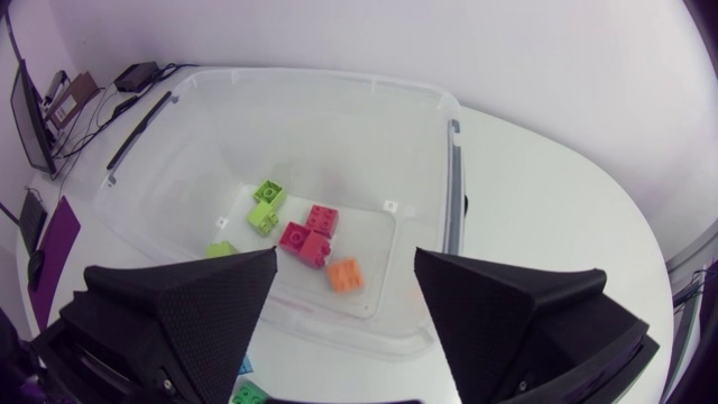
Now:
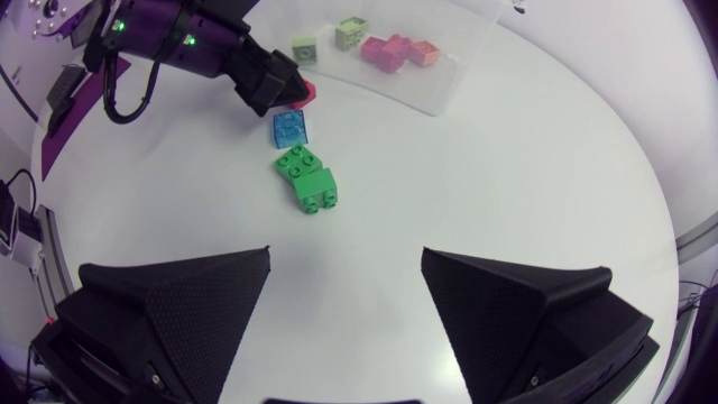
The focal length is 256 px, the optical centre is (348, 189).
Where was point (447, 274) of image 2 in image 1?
on the gripper
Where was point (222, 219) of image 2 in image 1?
out of view
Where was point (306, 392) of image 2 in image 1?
out of view
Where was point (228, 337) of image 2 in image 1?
on the gripper
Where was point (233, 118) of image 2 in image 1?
hidden
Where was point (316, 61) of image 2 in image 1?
hidden
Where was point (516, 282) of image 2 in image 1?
on the gripper
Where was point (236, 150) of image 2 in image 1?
hidden
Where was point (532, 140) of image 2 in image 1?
hidden
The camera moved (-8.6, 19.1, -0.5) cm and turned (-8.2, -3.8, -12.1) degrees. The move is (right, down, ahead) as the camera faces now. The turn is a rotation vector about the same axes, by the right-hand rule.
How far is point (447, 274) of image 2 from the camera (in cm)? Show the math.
Same point in image 1: it moves with the camera, so can't triangulate
Depth ≈ 8.3 cm
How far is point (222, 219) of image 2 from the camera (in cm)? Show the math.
Same point in image 1: out of view, so can't triangulate
Depth ≈ 21.8 cm
